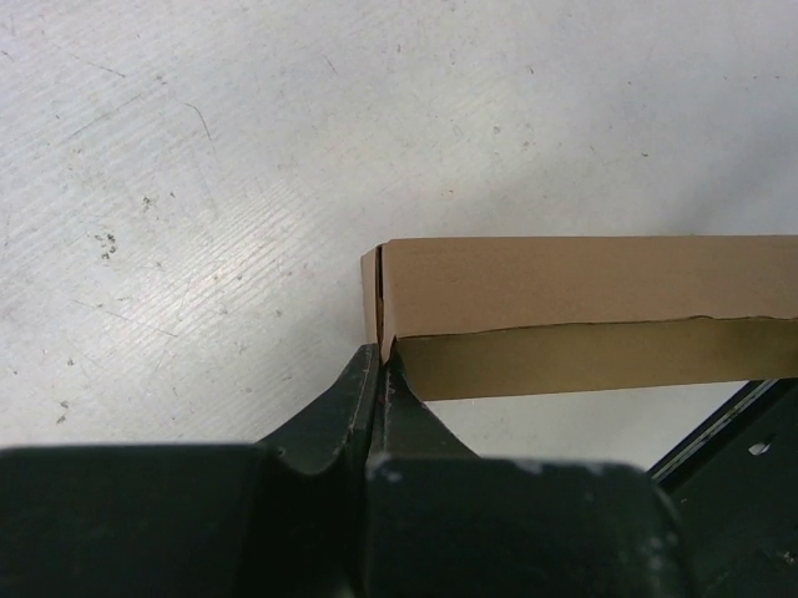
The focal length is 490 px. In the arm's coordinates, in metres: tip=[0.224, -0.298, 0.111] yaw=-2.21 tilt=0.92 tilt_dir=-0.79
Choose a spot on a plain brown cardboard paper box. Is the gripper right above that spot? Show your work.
Plain brown cardboard paper box: at (536, 314)
Spot straight below the gripper: (350, 342)
Gap right in the image ≈ 0.044 m
Gap up in the image ≈ 0.015 m
Image right, in the arm's axes = (cos(yaw), sin(yaw)) = (cos(-2.21), sin(-2.21)) = (-0.597, -0.803)
Image up, in the arm's axes = (-sin(yaw), cos(yaw)) = (0.803, -0.597)
Move = gap right × image right + gap up × image up = 0.044 × (-0.597, -0.803) + 0.015 × (0.803, -0.597) = (-0.014, -0.044) m
New position = tip + move = (0.224, -0.298) + (-0.014, -0.044) = (0.210, -0.342) m
Length of the move = √((-0.014)² + (-0.044)²) = 0.046 m
Lined up (within 0.02 m)? 0.046 ≥ 0.02, so no
